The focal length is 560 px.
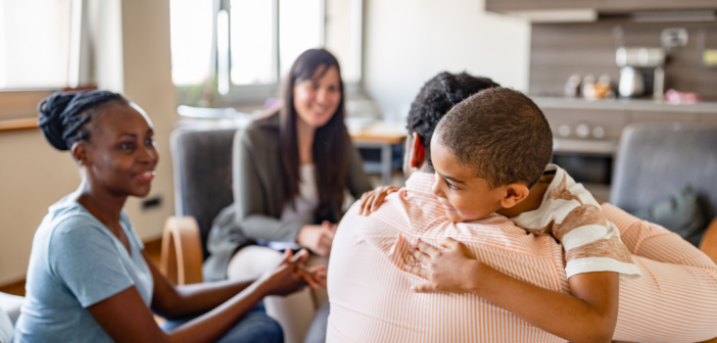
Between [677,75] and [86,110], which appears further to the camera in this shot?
[677,75]

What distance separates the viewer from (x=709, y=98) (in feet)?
14.0

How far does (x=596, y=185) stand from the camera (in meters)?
3.82

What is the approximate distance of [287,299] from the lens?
1.63 meters

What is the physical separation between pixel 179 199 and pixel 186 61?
2030mm

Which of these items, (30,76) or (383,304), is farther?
(30,76)

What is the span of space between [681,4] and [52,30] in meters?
3.91

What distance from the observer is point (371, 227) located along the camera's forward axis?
88 centimetres

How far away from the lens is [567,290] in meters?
0.72

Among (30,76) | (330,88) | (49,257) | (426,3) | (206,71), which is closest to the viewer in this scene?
(49,257)

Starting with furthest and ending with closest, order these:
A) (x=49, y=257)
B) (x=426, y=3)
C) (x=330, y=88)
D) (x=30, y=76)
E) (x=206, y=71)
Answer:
(x=426, y=3), (x=206, y=71), (x=30, y=76), (x=330, y=88), (x=49, y=257)

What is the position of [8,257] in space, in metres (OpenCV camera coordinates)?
(-1.67, 0.41, 2.69)

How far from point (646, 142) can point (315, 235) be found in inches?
54.1

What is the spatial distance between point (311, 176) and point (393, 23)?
3867 mm

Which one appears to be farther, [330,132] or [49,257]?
[330,132]

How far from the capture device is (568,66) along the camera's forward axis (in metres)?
4.65

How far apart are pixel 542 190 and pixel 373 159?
9.54ft

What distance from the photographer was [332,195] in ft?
6.44

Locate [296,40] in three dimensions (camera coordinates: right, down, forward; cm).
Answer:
(-54, -115, 491)

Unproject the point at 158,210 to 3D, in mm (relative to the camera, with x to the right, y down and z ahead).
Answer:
(-1235, 243, 3480)

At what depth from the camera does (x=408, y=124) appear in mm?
1005

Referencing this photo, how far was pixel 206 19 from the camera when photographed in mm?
3879

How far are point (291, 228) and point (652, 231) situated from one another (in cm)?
106
